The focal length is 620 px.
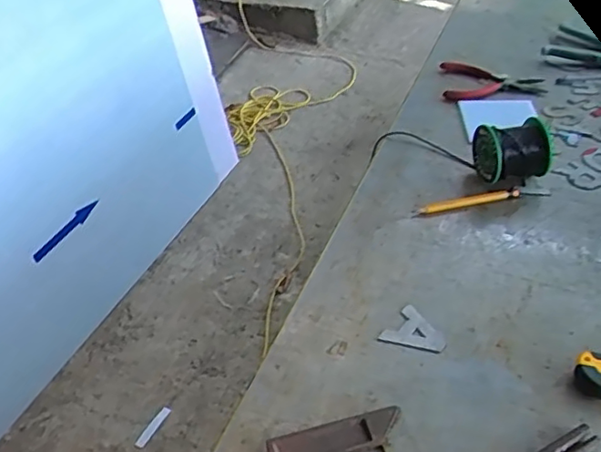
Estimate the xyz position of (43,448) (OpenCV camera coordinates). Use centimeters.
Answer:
(-54.6, 47.3, 132.4)

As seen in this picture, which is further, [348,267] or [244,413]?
[348,267]

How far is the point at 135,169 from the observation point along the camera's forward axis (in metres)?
1.699

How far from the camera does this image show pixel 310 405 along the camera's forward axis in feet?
1.722

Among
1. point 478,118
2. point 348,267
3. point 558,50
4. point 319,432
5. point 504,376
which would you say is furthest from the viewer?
point 558,50

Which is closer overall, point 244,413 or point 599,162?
point 244,413

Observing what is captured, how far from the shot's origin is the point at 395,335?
1.900 feet

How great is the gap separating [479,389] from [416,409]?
0.207ft

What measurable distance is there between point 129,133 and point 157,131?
0.303 ft

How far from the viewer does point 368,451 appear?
492 mm

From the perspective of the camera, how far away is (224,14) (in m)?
2.657

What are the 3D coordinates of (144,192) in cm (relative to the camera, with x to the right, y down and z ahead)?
(-43.3, -9.2, 172.8)

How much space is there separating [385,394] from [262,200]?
1448 mm

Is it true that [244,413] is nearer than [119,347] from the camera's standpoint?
Yes

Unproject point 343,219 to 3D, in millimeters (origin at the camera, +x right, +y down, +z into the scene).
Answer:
(49, -8, 713)

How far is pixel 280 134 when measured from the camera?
2347 millimetres

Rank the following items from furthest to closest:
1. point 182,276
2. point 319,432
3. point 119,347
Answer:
point 182,276
point 119,347
point 319,432

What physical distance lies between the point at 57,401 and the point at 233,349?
41.1 centimetres

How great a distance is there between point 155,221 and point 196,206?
0.533 ft

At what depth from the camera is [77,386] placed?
56.85 inches

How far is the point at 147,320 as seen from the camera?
62.57 inches

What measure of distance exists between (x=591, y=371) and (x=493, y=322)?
0.097 meters

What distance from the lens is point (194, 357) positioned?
58.98 inches
